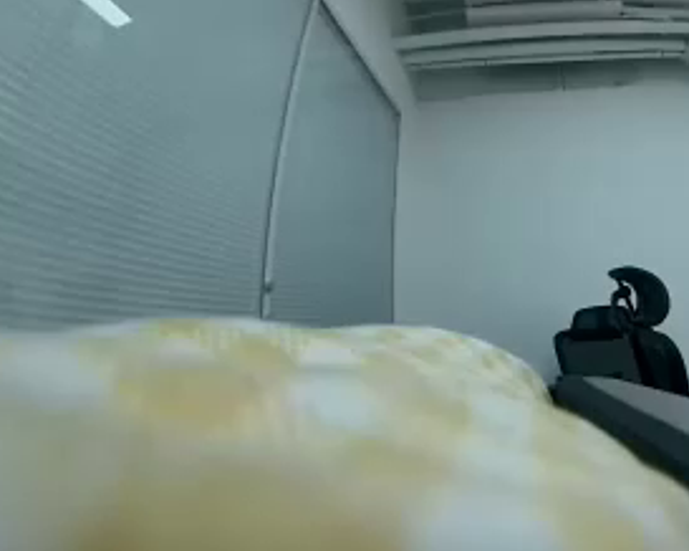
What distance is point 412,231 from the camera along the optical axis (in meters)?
2.491

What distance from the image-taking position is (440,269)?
2.398 metres

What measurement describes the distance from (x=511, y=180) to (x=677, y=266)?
1.249 meters

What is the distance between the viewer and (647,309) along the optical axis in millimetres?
762

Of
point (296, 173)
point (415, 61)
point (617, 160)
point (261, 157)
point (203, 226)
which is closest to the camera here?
point (203, 226)

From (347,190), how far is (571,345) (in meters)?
1.371

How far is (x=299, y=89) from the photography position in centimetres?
148.5

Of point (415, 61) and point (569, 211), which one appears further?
point (415, 61)

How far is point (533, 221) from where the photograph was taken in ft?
7.173

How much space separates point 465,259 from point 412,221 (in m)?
0.435

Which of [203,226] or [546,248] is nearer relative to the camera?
[203,226]

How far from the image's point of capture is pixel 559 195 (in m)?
2.127

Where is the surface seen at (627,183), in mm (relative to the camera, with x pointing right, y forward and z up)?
(1755, 1910, 551)

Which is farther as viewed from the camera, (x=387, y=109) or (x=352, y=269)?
(x=387, y=109)

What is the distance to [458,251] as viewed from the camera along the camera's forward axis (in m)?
2.375

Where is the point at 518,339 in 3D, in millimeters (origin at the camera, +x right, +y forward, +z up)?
(1001, 2160, -425)

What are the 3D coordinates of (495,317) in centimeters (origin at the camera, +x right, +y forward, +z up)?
(88.5, 222.7, -28.0)

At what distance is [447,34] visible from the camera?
2092 millimetres

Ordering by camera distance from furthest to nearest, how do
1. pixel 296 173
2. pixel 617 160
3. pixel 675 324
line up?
pixel 617 160
pixel 675 324
pixel 296 173

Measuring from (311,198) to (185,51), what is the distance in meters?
0.740

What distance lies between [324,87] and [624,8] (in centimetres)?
191.3

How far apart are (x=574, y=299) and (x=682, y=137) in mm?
1401

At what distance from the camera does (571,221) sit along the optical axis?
207.4cm
